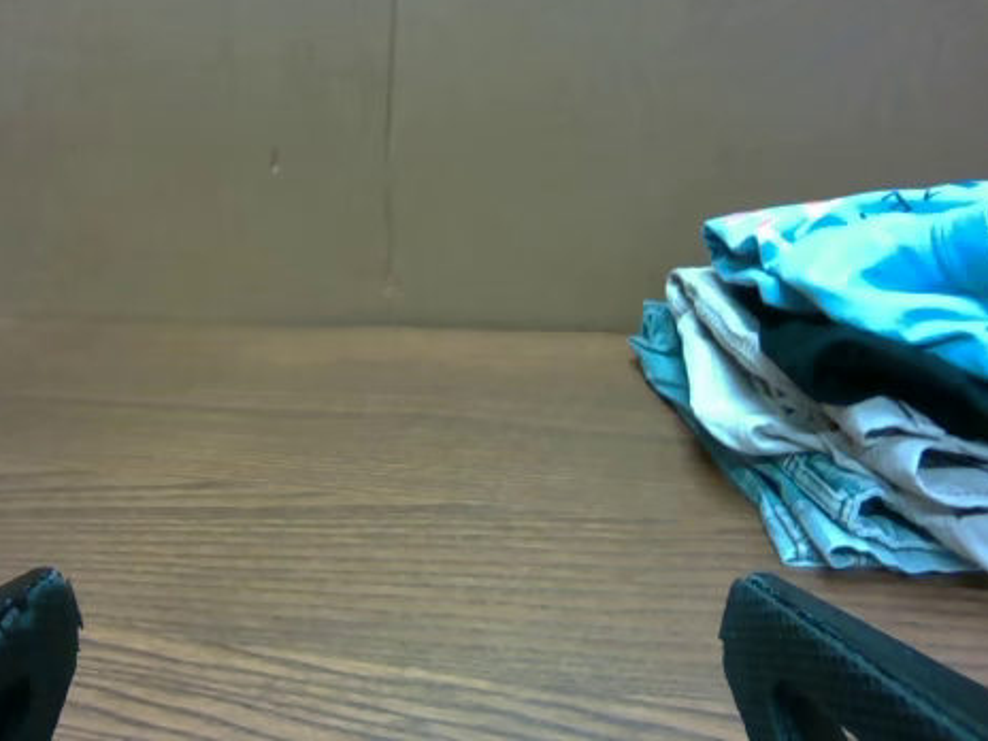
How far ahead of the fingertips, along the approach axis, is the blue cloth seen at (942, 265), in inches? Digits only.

8.9

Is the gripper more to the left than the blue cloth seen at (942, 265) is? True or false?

true

